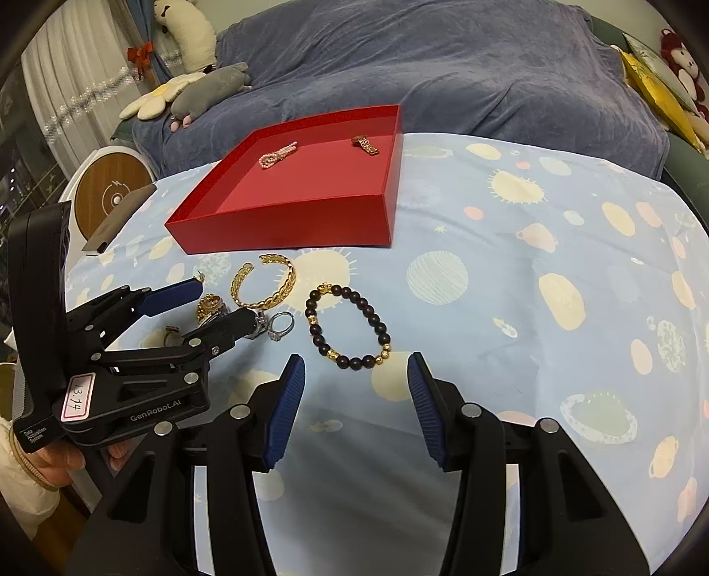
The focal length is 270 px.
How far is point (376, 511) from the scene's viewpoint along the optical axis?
0.108 meters

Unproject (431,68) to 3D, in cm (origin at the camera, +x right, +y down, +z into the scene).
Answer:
(25.3, -72.3, 65.6)

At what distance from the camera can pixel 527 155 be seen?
0.920 ft

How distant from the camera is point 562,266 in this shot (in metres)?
0.175

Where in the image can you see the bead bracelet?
(348,328)

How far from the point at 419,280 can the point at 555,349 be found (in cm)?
11.1

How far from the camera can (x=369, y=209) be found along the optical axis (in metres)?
0.190

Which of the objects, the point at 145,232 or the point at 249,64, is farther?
the point at 249,64

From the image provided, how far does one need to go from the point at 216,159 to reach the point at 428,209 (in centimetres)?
100.7

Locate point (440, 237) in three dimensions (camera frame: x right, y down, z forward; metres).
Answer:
(0.071, -0.042, 0.218)

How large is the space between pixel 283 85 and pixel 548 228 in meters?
1.121

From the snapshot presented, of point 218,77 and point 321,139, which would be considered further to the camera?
point 218,77

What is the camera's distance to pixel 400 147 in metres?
0.283

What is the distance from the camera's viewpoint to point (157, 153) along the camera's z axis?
3.042ft

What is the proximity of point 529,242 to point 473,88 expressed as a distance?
667 millimetres

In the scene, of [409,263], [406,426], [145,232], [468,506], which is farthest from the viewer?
[145,232]

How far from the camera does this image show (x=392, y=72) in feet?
2.180

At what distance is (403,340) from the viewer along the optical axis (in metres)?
0.170
